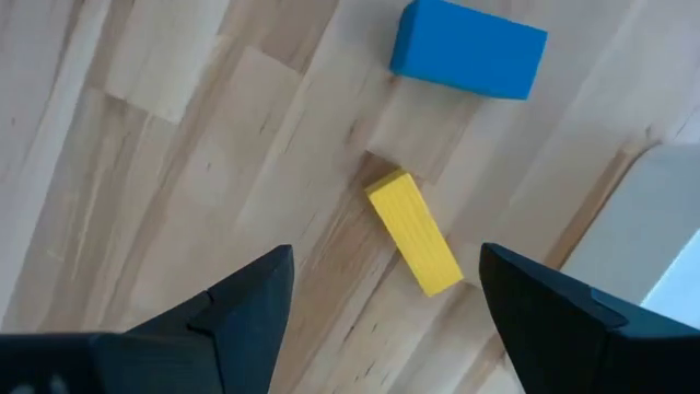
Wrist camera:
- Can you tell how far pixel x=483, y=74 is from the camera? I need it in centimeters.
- The depth is 15.4 centimeters.
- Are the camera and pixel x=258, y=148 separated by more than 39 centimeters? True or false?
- False.
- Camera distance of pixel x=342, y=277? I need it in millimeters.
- It's 205 millimeters away.
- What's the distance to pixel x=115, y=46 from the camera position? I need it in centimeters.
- Somewhere near 15.5 centimeters.
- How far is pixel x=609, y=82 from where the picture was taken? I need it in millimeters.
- It's 191 millimeters away.
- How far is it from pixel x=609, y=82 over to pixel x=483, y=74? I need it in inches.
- approx 3.6 inches
